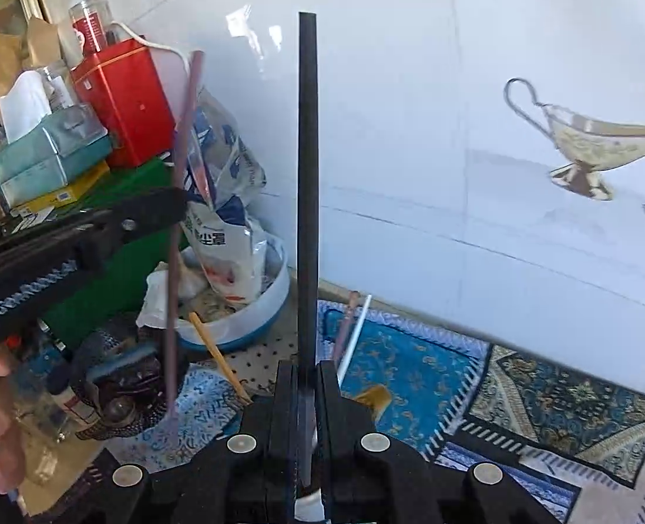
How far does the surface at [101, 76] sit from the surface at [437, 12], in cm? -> About 42.4 centimetres.
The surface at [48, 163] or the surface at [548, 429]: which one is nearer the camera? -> The surface at [548, 429].
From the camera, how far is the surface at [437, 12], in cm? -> About 20.5 centimetres.
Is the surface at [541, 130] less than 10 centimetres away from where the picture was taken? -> No.
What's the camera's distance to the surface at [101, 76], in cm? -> About 37.9 centimetres.
